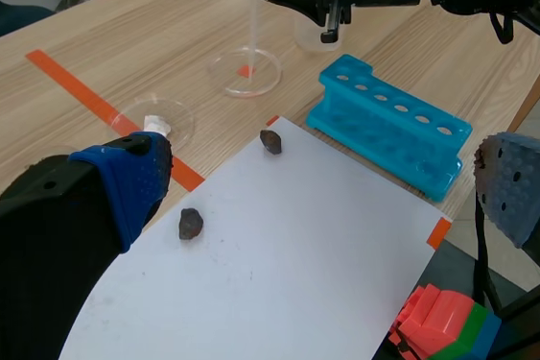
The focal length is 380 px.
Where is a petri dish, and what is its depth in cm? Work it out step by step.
Position in the image: (232, 76)
Opposite edges: (213, 83), (279, 61)
Span in pixels = √((279 − 213)² + (83 − 61)²) = 70 px
Physical span ≈ 9.2 cm
Depth = focal length × physical span / span in pixels = 380 × 9.2 / 70 = 49.9 cm
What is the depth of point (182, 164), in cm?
38.2
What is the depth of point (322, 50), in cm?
51.9
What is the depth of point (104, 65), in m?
0.48
